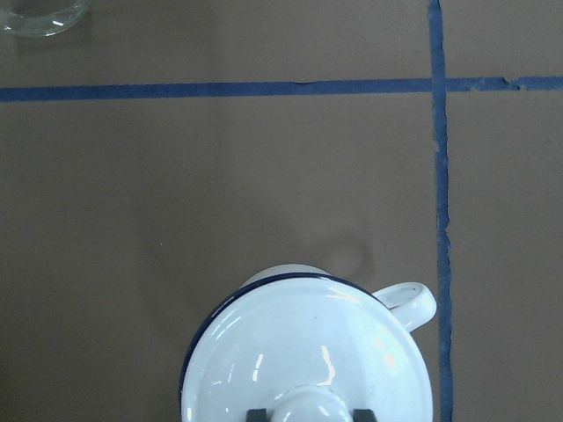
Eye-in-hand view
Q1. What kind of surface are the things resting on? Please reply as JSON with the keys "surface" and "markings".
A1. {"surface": "flat, plain brownish-grey surface", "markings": "crossing strips of tape"}

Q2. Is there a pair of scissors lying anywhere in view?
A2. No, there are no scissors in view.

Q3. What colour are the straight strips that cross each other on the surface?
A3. The crossing strips are blue.

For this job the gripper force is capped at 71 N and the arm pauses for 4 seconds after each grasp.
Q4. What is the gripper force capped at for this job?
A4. The gripper force is capped at 71 N.

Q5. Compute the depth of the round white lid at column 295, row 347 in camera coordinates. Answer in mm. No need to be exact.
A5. 159

